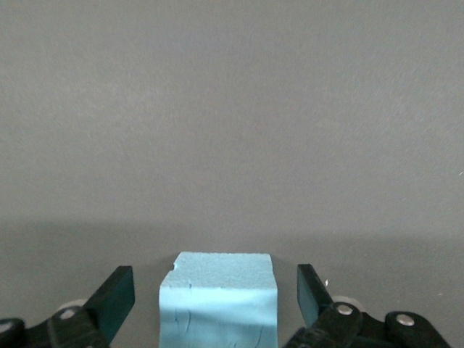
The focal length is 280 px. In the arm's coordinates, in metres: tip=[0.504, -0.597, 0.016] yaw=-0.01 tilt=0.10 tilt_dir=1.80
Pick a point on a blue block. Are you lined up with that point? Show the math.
Blue block: at (217, 304)
Where the gripper would land: (216, 283)
Error right in the picture ≈ 0.003 m
Error up in the picture ≈ -0.003 m
Picture right, in the arm's axes = (cos(yaw), sin(yaw)) = (cos(-0.01), sin(-0.01)) = (1.000, -0.010)
Picture up, in the arm's axes = (-sin(yaw), cos(yaw)) = (0.010, 1.000)
Move = error right · picture right + error up · picture up = 0.003 · (1.000, -0.010) + (-0.003) · (0.010, 1.000) = (0.003, -0.003) m
Target = tip + move = (0.504, -0.597) + (0.003, -0.003) = (0.507, -0.600) m
Distance to move = √(0.003² + (-0.003)²) = 0.004 m
Lined up (within 0.02 m)? 0.004 < 0.02, so yes
